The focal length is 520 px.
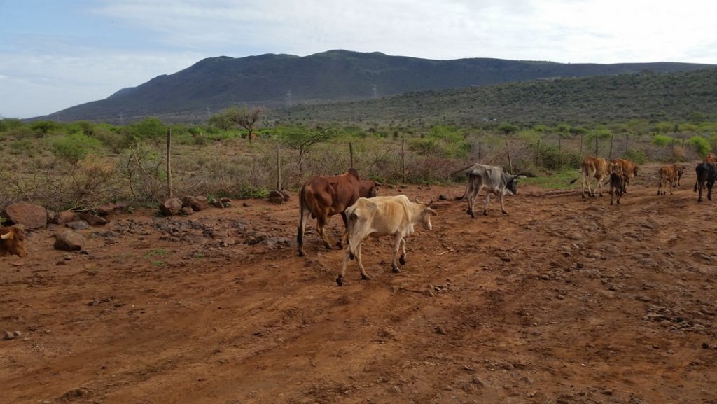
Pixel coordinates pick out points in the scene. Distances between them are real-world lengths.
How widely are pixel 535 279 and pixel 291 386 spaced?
4.90 metres

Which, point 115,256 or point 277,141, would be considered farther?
point 277,141

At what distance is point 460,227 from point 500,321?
226 inches

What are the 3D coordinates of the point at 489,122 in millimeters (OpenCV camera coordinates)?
(13484, -8126, 53469)

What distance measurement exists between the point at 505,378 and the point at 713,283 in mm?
4741

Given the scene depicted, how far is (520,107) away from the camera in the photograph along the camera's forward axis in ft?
197

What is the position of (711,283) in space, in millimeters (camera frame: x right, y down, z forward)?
(5423, 1249, 8008)

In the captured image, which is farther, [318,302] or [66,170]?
[66,170]

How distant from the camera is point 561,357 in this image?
5840mm

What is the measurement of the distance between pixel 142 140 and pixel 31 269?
65.9ft

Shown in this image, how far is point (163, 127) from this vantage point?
2895cm

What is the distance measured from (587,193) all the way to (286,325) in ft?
45.9

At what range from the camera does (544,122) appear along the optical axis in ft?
170

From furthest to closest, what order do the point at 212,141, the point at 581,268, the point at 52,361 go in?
the point at 212,141 → the point at 581,268 → the point at 52,361

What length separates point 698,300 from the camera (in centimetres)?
732

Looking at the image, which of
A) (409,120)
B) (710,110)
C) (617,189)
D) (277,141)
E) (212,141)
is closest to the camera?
(617,189)

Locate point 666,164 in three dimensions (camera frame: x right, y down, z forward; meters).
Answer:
(16.96, -2.08, 28.69)

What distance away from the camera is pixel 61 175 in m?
14.8

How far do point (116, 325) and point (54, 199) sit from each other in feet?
24.4

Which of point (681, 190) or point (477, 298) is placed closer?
point (477, 298)

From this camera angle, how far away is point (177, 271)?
9.30 meters

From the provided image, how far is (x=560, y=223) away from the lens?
41.4 ft

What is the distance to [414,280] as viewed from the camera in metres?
8.60
